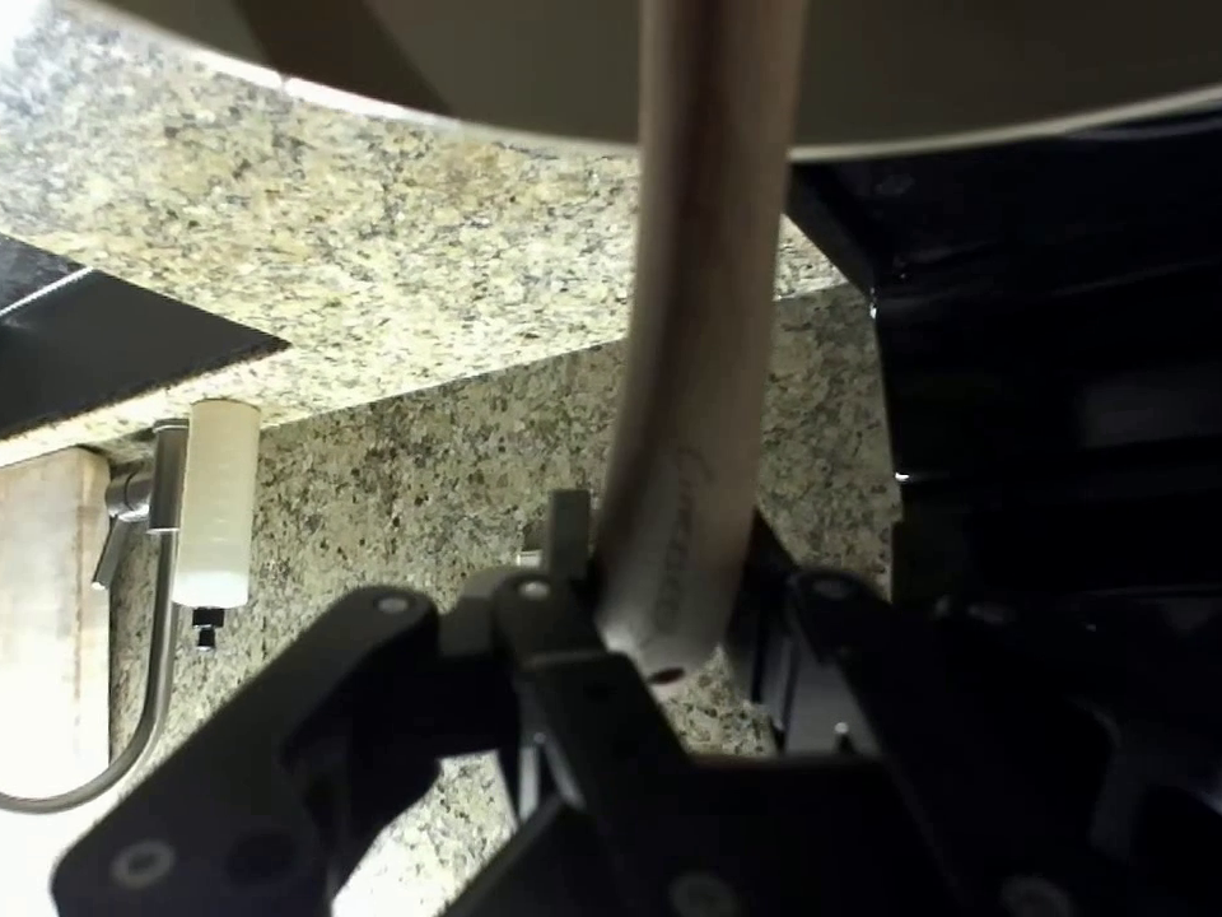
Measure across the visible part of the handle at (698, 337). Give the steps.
Physical span ≈ 2.1 cm
Edge pixels: (629, 332), (771, 344)
Apparent span = √((771 - 629)² + (344 - 332)²) = 143 px
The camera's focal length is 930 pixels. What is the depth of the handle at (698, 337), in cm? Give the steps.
Depth = focal length × physical span / apparent span = 930 × 2.1 / 143 = 13.7 cm
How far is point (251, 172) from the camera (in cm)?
46.6
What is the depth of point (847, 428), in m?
0.56
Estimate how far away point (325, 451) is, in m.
0.85
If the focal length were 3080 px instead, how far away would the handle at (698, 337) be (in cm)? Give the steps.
Depth = focal length × physical span / apparent span = 3080 × 2.1 / 143 = 45.2 cm
